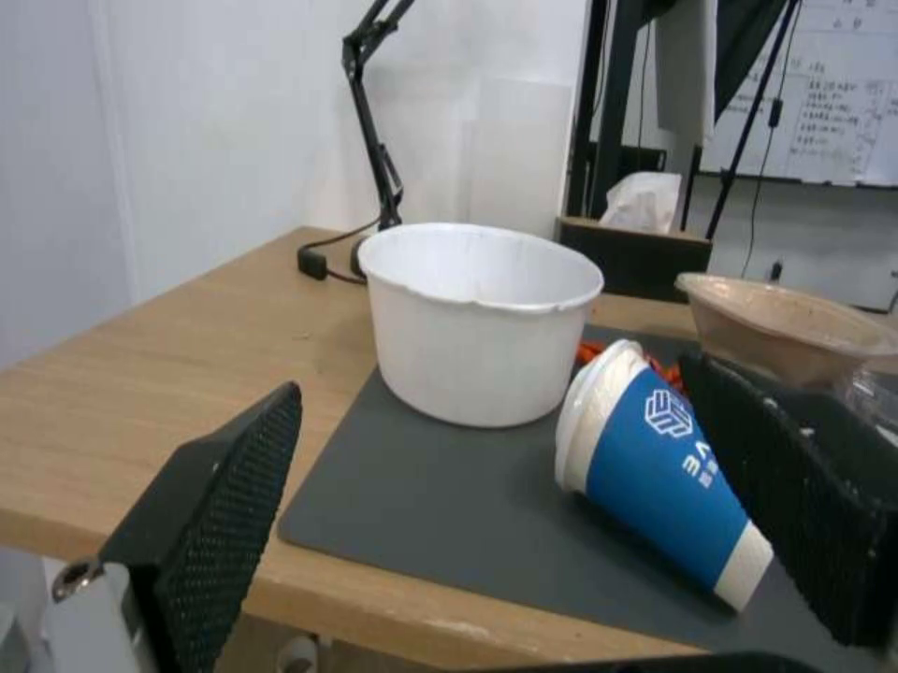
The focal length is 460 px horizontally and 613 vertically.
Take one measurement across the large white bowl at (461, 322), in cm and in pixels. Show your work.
True span ≈ 17.6 cm
Edges: (371, 304), (576, 345)
Span in pixels = √((576 − 371)² + (345 − 304)²) = 209 px
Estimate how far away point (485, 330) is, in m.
0.340
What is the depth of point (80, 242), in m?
0.890
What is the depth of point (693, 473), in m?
0.246
